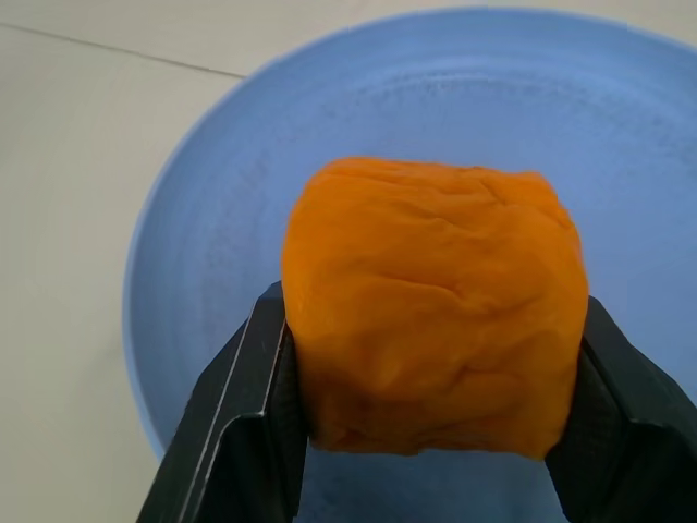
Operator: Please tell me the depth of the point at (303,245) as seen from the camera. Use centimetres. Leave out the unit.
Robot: 6.7
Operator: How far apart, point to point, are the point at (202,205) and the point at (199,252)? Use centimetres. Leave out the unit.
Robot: 1.7
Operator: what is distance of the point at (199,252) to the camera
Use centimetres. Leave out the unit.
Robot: 13.7
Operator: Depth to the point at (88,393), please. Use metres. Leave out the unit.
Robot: 0.122
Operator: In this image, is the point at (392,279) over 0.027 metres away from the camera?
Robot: Yes.
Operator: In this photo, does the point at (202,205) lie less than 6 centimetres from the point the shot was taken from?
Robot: No.
